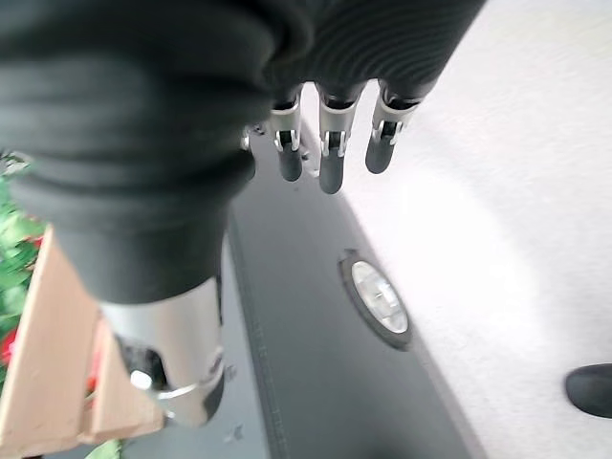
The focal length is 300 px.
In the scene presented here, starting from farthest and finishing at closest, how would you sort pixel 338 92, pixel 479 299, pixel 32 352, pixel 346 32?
1. pixel 479 299
2. pixel 32 352
3. pixel 338 92
4. pixel 346 32

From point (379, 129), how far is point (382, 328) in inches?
17.00

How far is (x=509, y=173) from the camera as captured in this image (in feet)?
1.975

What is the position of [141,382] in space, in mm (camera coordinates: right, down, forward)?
(-38, 35, 76)

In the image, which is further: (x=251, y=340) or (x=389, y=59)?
(x=251, y=340)

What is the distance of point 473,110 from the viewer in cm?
69.0

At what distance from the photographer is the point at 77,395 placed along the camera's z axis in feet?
0.906

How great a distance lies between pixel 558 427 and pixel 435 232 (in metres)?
0.381

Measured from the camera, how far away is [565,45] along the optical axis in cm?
59.4

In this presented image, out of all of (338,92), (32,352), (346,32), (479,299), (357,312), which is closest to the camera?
(346,32)

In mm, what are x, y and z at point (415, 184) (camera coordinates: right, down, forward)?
(298, -144, 735)

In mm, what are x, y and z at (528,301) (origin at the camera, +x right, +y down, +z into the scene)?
(407, 101, 524)

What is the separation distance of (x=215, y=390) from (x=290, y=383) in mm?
180

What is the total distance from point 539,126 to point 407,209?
0.939ft

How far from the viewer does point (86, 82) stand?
0.136ft

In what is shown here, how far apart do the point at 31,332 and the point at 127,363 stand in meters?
0.250

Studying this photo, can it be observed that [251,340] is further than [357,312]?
No

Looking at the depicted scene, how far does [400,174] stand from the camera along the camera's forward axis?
77.4 cm

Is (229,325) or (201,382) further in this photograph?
(229,325)

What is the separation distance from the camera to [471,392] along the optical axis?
0.535 meters

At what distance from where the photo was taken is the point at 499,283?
559mm

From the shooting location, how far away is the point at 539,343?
0.498 m

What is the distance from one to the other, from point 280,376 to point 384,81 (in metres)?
0.224
